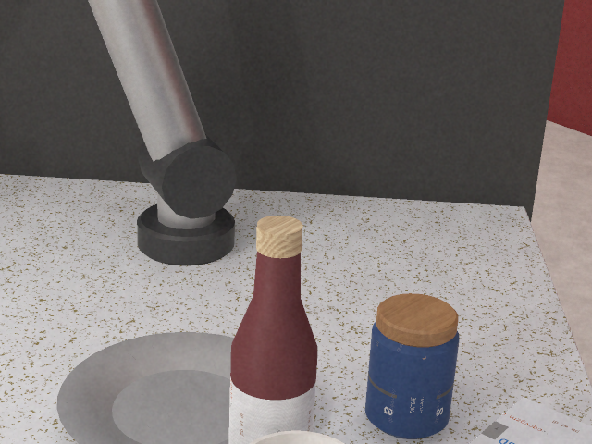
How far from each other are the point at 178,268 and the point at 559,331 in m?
0.41

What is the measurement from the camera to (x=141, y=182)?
1331mm

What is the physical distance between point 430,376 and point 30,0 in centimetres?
71.4

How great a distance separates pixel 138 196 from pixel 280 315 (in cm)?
64.4

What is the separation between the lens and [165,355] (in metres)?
0.93

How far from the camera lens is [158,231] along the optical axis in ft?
3.66

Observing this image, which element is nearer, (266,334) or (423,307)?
(266,334)

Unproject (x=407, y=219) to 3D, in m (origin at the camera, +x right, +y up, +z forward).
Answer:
(0.137, 0.003, 1.263)

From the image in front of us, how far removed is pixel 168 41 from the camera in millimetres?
1046

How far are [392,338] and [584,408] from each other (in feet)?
0.69

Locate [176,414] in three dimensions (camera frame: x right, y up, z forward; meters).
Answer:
(-0.100, -0.161, 0.862)

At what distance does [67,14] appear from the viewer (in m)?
1.25

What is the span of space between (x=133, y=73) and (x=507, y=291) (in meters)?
0.45

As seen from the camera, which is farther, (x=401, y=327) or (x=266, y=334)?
(x=401, y=327)

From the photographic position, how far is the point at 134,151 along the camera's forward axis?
131.4 cm

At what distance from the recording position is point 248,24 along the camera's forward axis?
1.24 meters

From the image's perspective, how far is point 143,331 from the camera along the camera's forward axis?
0.99 metres

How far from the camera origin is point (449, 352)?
822 millimetres

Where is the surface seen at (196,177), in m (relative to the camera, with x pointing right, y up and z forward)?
(-0.105, 0.047, 1.088)

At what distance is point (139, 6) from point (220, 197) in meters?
0.22
